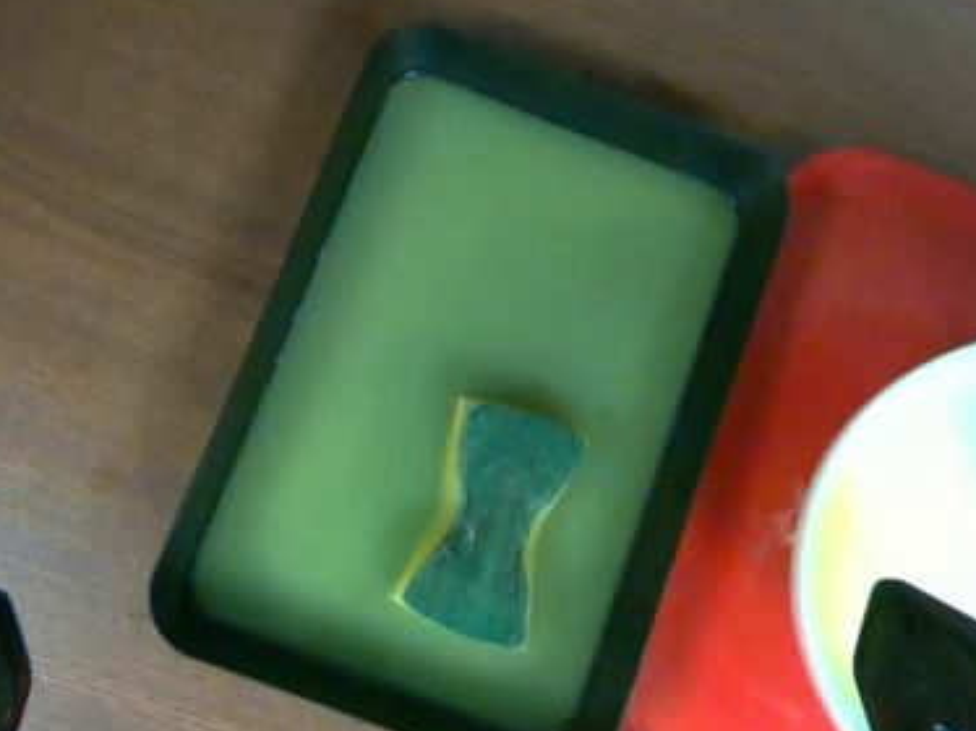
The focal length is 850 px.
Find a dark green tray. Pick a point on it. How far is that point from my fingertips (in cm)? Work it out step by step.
Where the fingertips would meet: at (440, 633), depth ≈ 9.5 cm
Dark green tray: at (564, 97), depth ≈ 37.3 cm
Ahead = object depth - fingertip depth = 37.3 - 9.5 = 27.8 cm
Right of the fingertips ≈ 5.2 cm
Down from the fingertips ≈ -13.7 cm
Total distance = √(ahead² + right² + down²) = √(27.8² + 5.2² + (-13.7)²) = 31.4 cm
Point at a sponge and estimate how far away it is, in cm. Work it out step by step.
Pixel: (512, 450)
Edge pixels: (456, 631), (523, 411)
Apparent size = √((523 - 456)² + (631 - 411)²) = 230 px
Actual size ≈ 9.5 cm
Distance = focal length · actual size / apparent size = 850 · 9.5 / 230 = 35.1 cm
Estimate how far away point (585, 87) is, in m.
0.364
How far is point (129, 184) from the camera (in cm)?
37.6
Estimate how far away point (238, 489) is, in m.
0.355
